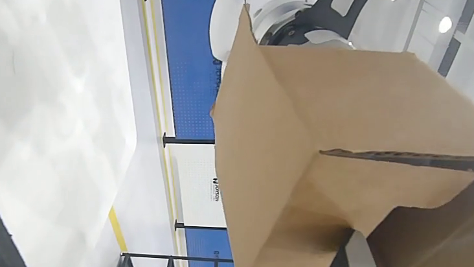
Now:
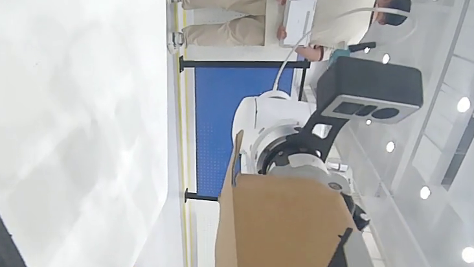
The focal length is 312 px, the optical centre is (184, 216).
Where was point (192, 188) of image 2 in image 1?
[170, 132]
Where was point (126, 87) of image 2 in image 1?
[62, 4]
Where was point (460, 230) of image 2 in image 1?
hidden
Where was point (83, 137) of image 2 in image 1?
[5, 70]
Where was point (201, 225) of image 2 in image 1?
[182, 170]
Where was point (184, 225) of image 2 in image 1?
[166, 171]
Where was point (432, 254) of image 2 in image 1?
hidden
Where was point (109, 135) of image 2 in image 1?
[46, 68]
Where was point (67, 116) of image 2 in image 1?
out of view
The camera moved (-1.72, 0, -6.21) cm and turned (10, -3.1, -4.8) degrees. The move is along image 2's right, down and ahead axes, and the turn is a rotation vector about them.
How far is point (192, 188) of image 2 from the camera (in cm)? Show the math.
In image 1: (170, 132)
Lens distortion: small
Corrected for the turn = (170, 132) rotated by (-10, 3.1, 4.8) degrees = (192, 188)
Disparity in x = 192 - 192 = 0 px, too small to triangulate
Depth ≈ 376.9 cm
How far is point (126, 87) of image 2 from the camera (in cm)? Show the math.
In image 1: (62, 4)
Lens distortion: too large to triangulate
Depth ≈ 45.4 cm
